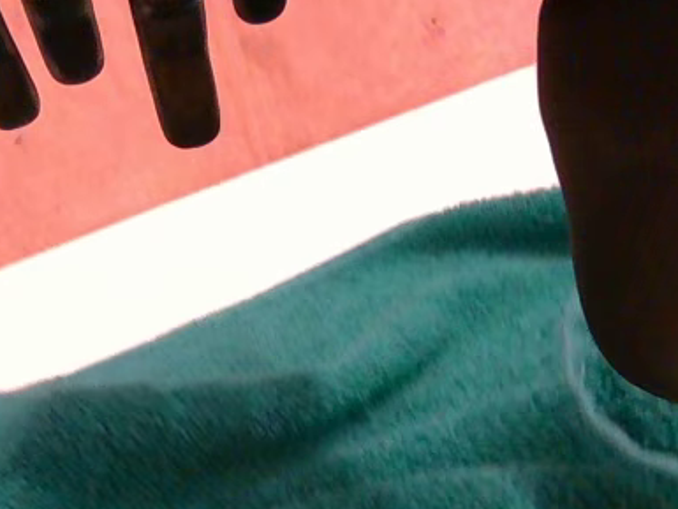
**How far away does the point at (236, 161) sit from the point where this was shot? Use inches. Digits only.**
26.5

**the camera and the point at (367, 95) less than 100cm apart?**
Yes.

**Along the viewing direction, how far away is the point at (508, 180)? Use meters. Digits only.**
0.589

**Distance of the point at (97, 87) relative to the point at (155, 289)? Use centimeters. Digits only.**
21.0

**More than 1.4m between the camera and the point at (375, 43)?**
No.

